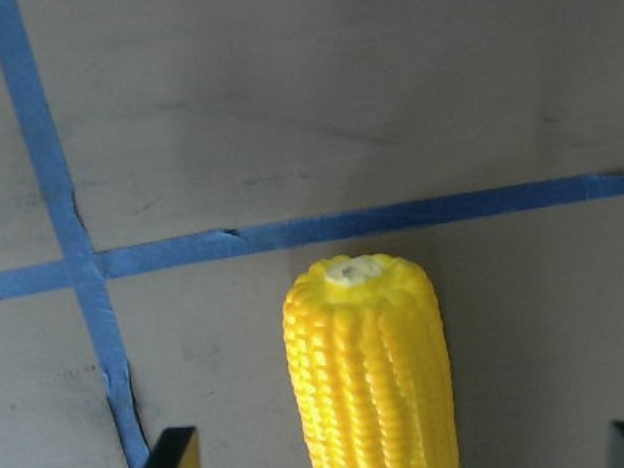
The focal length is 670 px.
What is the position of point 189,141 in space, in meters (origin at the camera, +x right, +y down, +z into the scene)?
(-0.039, -0.029, 0.212)

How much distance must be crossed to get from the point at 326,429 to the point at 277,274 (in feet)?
0.178

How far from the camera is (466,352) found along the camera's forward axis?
0.250m

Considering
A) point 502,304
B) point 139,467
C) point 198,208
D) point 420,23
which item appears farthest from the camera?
point 139,467

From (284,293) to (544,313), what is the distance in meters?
0.096

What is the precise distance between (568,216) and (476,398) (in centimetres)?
8.0

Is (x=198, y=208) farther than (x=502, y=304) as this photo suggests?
No

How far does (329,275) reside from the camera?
0.683 feet

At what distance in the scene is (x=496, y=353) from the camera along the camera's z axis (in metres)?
0.250

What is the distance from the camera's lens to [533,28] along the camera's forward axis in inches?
7.96

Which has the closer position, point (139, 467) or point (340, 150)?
point (340, 150)

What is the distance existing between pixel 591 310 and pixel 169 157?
16.1 cm

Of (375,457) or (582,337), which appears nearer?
(375,457)

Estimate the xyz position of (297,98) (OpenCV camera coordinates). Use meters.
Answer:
(-0.005, -0.043, 0.208)

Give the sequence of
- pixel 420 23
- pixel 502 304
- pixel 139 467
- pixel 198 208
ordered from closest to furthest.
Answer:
1. pixel 420 23
2. pixel 198 208
3. pixel 502 304
4. pixel 139 467

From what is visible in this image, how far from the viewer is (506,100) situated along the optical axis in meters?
0.211

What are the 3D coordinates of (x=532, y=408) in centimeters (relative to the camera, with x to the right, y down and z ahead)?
(8.7, 6.8, 26.1)

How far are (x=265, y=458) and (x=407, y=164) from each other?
12.9 cm

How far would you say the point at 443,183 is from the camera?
8.73 inches

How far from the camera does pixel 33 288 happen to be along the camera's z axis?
230 millimetres

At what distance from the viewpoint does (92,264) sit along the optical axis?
0.746 feet

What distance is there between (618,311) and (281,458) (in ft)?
0.460

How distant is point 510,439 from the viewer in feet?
0.876
